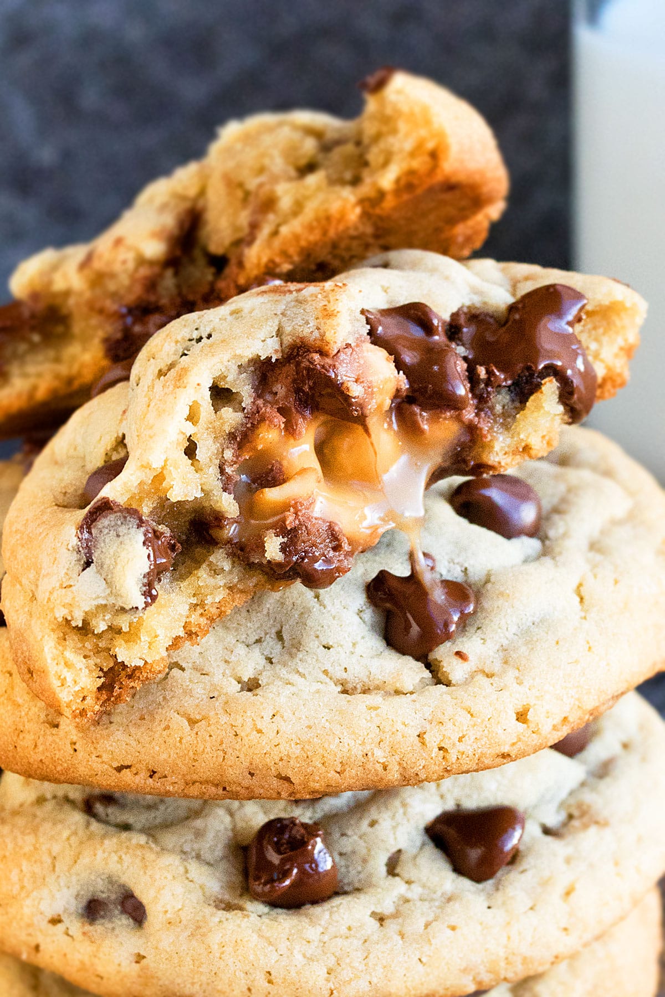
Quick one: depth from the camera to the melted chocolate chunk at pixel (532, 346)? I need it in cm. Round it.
16

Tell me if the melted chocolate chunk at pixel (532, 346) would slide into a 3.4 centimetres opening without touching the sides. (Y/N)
Y

